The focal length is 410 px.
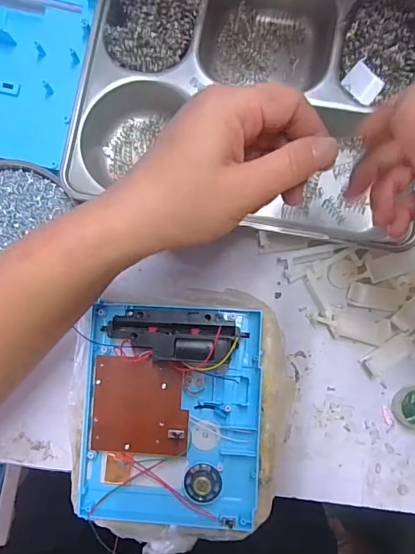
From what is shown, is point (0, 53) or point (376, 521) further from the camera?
point (376, 521)

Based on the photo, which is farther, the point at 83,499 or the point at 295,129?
the point at 83,499

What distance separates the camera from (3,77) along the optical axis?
0.38m

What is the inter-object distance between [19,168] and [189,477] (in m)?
0.29

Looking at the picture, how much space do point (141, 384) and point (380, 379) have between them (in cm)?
19.8

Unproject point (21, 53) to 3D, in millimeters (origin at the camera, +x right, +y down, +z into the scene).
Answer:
(-165, -193, 377)

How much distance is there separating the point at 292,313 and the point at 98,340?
0.535ft

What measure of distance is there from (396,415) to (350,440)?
43mm

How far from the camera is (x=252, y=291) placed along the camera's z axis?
359 mm

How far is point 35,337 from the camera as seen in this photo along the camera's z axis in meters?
0.23

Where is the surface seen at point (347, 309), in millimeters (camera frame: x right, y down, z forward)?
(116, 30, 351)

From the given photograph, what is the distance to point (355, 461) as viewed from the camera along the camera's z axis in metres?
0.33

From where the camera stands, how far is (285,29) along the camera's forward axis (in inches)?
15.41

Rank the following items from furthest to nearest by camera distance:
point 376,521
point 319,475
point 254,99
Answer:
1. point 376,521
2. point 319,475
3. point 254,99

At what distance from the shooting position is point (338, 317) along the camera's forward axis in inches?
13.66

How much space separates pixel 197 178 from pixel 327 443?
0.25 m

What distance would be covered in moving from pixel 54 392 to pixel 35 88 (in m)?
0.27

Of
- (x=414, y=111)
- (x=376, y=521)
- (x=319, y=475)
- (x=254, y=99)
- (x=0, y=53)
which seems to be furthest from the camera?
(x=376, y=521)

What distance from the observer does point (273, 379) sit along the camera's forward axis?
30.6cm

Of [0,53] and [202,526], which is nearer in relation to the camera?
[202,526]

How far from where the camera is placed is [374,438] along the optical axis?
1.104 ft

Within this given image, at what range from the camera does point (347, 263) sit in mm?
353

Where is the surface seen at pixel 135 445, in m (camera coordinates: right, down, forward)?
(-0.055, 0.129, 0.298)
